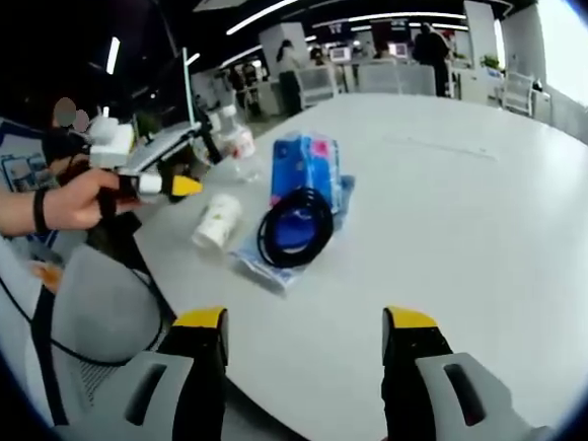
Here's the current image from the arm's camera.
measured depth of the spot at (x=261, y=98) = 389.5 centimetres
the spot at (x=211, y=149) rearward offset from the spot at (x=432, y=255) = 50.5 centimetres
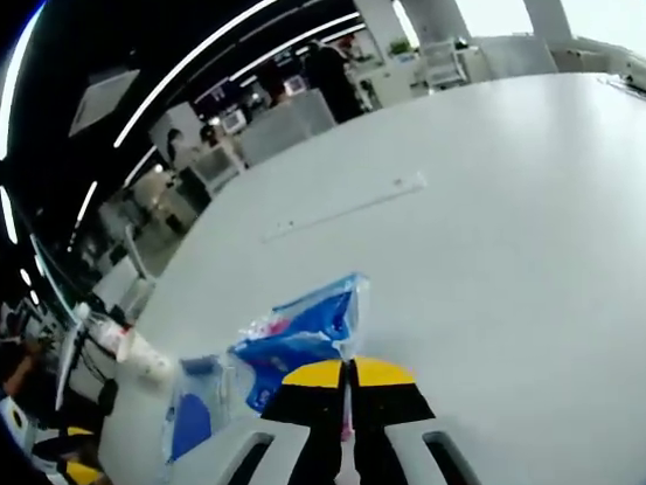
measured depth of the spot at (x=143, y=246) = 378.5 centimetres
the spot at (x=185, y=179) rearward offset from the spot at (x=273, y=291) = 272.9 centimetres
